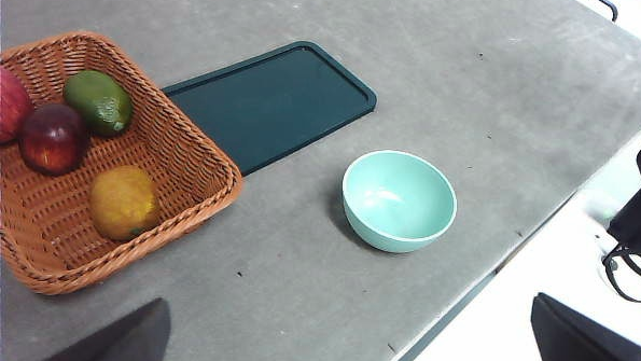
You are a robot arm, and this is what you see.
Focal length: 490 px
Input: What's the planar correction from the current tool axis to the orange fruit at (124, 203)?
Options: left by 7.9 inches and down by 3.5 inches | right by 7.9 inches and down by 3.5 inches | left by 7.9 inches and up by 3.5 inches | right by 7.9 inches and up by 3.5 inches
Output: left by 7.9 inches and down by 3.5 inches
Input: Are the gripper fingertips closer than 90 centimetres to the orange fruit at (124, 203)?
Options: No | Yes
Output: Yes
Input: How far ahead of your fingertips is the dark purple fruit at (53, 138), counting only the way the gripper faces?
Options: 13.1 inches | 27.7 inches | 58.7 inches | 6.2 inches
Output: 13.1 inches
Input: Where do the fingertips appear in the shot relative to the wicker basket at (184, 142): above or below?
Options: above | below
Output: below
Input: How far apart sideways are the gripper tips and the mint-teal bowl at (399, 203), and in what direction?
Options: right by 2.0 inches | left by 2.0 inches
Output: right by 2.0 inches
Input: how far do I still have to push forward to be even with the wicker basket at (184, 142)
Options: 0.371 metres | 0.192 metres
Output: 0.371 metres
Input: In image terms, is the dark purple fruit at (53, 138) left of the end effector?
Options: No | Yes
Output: Yes
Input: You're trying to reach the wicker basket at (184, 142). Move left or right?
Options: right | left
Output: left
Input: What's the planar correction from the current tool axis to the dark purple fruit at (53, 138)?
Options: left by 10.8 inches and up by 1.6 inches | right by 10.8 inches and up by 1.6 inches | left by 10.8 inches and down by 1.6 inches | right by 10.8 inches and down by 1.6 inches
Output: left by 10.8 inches and down by 1.6 inches
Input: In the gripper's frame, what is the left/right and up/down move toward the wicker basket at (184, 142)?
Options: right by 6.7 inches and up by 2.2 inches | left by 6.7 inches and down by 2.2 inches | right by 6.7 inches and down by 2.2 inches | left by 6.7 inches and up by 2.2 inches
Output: left by 6.7 inches and down by 2.2 inches
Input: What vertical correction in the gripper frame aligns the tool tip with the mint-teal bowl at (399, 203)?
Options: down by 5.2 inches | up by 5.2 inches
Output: down by 5.2 inches
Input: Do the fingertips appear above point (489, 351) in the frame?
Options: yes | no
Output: yes
